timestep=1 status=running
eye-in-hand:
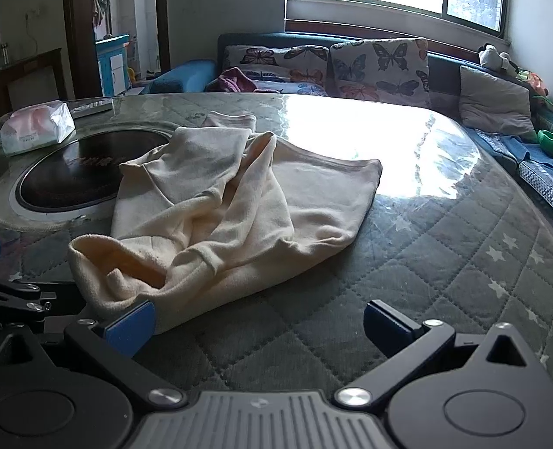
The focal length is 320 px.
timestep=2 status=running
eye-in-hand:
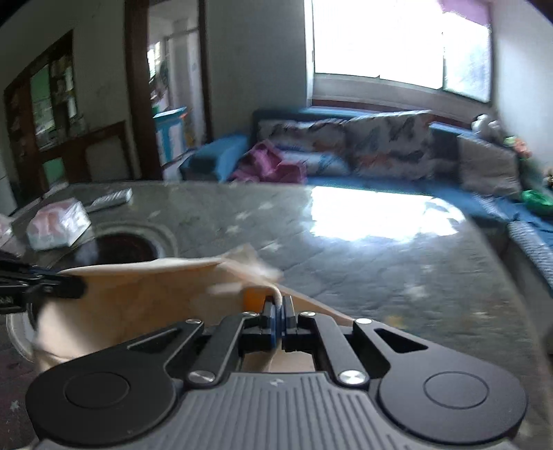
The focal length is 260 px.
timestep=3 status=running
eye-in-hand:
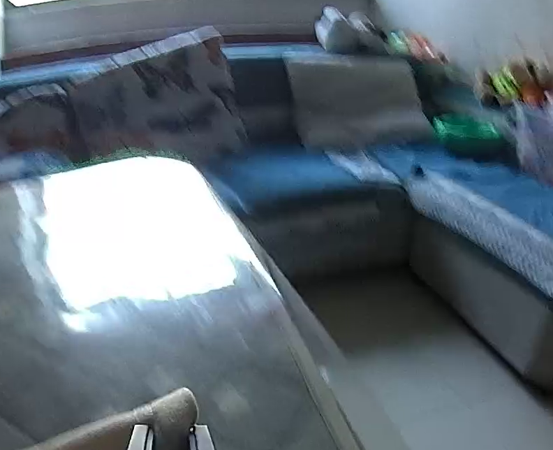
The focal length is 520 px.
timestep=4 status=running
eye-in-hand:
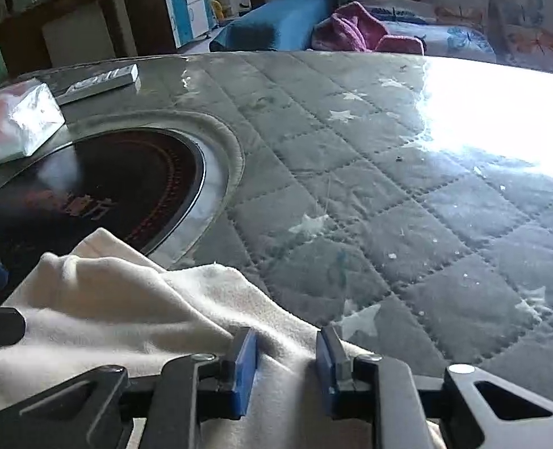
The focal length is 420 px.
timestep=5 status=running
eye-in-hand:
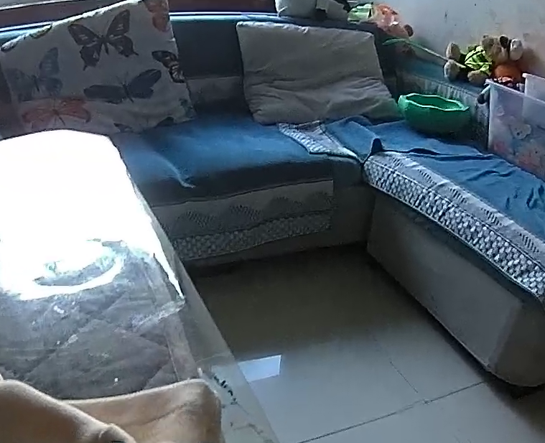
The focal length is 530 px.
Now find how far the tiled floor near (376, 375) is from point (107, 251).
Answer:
3.4 feet
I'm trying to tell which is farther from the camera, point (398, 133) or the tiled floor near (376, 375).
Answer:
point (398, 133)
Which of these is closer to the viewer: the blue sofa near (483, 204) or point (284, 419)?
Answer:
point (284, 419)
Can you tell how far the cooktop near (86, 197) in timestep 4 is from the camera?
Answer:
1.0 feet
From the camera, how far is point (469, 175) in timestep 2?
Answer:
4.6 feet
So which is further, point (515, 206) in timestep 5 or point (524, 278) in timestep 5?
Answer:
point (515, 206) in timestep 5
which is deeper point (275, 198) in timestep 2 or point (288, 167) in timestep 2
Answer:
point (288, 167) in timestep 2
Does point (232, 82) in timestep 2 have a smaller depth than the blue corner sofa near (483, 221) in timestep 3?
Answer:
no
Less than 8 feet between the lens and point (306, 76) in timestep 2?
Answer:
yes
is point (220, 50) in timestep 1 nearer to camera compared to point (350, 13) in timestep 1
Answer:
yes
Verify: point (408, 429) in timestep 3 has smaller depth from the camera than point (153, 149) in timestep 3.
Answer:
yes
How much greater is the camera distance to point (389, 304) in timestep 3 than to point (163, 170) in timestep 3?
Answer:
3.2 feet
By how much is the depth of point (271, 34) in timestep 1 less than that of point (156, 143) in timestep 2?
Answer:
1.9 feet
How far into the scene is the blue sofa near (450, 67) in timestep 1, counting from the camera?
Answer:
5.4 feet
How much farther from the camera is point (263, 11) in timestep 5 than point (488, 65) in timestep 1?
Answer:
2.3 feet
